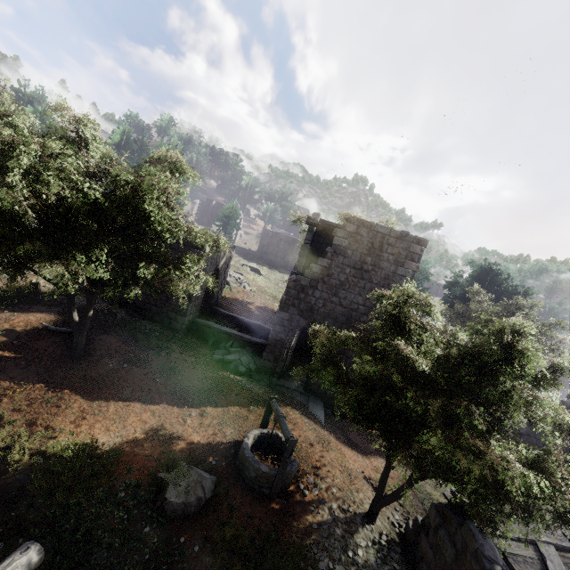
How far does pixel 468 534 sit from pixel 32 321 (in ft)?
54.7

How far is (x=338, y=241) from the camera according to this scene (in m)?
14.5

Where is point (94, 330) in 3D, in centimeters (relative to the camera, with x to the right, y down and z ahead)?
(-849, 205, 1272)

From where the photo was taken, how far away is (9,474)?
6.70 meters

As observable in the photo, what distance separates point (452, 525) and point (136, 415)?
9.68 metres

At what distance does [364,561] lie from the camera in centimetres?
786

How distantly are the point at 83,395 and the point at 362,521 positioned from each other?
32.2ft

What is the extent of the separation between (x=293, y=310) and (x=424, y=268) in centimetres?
3506

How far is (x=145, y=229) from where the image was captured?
30.7 feet

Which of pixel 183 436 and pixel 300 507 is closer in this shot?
pixel 300 507

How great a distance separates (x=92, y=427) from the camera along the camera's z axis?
846cm

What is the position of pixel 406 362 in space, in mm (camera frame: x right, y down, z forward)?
(2951, 1870, 6918)

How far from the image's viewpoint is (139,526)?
6.85m

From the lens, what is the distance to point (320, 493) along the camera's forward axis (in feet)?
30.5

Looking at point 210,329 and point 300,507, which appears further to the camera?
point 210,329

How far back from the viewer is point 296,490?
30.3ft

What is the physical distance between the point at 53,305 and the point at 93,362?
208 inches

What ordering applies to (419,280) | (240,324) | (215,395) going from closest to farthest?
(215,395) < (240,324) < (419,280)

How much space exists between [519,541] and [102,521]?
1169 centimetres

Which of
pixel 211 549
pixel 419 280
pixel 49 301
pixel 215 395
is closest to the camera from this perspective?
pixel 211 549

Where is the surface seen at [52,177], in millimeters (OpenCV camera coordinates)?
(-6070, -2808, 7457)

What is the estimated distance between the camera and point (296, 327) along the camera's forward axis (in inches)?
599

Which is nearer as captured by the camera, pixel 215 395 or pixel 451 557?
pixel 451 557
